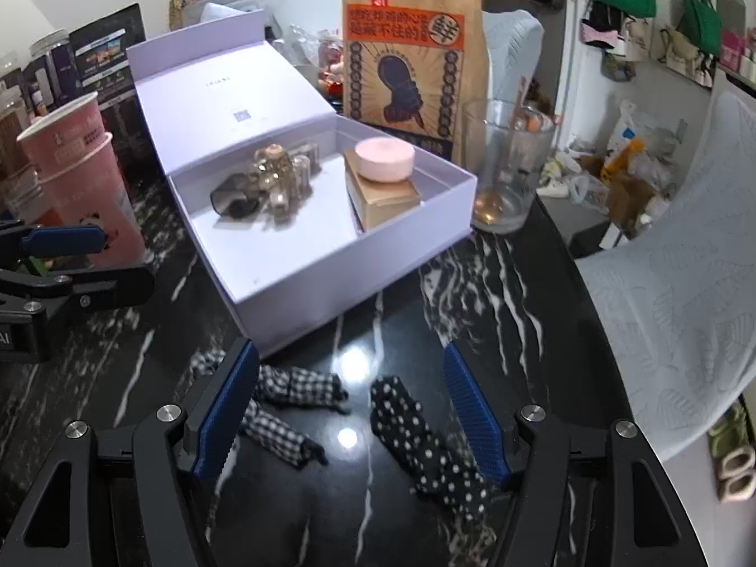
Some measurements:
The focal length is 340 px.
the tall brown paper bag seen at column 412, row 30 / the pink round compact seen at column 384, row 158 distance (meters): 0.161
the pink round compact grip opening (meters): 0.044
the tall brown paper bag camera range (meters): 0.296
